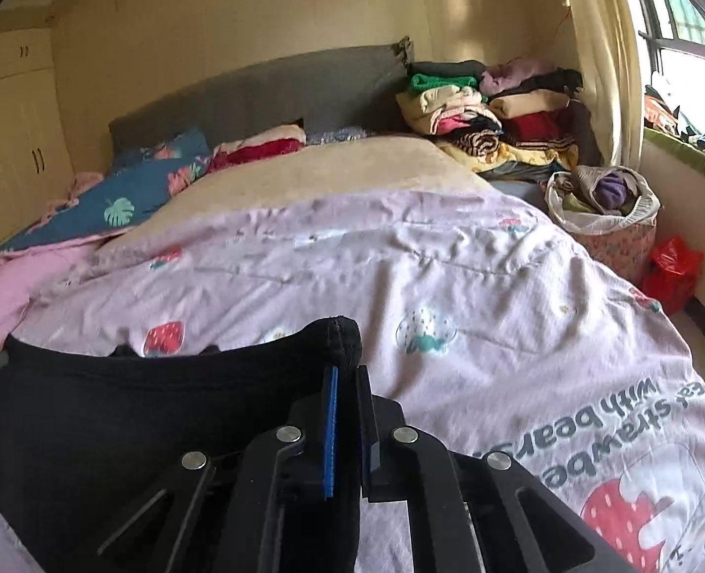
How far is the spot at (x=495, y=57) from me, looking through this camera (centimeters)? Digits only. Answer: 155.8
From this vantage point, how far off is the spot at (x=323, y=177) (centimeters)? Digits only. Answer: 84.7
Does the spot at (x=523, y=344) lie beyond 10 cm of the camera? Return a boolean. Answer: true
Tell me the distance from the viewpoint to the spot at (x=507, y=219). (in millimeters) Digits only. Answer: 434
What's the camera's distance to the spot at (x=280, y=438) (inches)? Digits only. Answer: 2.7
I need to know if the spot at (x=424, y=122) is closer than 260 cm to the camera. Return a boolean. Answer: true
